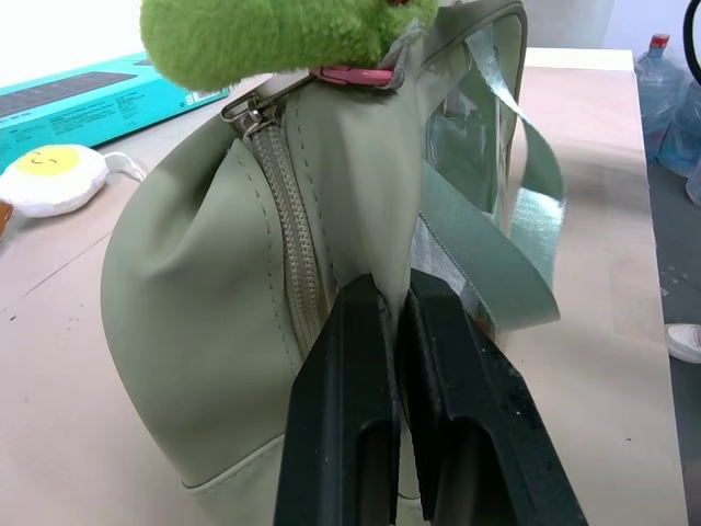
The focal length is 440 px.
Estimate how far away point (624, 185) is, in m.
0.35
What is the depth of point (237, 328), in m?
0.10
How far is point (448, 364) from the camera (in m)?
0.07
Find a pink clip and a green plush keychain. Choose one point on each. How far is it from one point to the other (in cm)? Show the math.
Pink clip: pixel (336, 73), depth ≈ 8.6 cm
Green plush keychain: pixel (208, 44), depth ≈ 7.3 cm
Gap in the image plane ≈ 2.1 cm
Depth gap = 8.6 - 7.3 = 1.3 cm
Straight-line distance = sqrt(gap in the image plane^2 + depth gap^2) = sqrt(2.1^2 + 1.3^2) = 2.5 cm
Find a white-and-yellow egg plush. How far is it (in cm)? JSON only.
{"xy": [55, 180], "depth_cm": 34.4}
